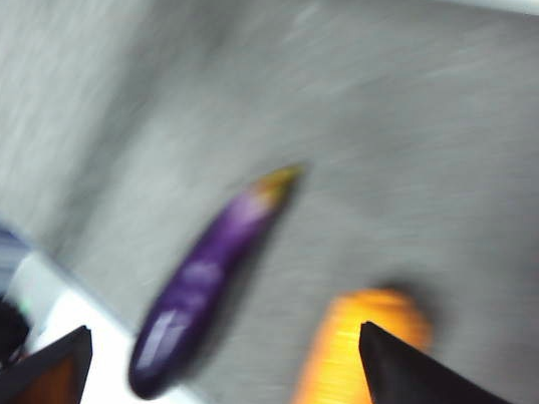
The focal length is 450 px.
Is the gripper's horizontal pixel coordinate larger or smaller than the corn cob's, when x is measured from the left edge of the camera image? Smaller.
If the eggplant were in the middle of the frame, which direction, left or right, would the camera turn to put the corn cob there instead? Right.
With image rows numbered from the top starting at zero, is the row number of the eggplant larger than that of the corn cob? No.
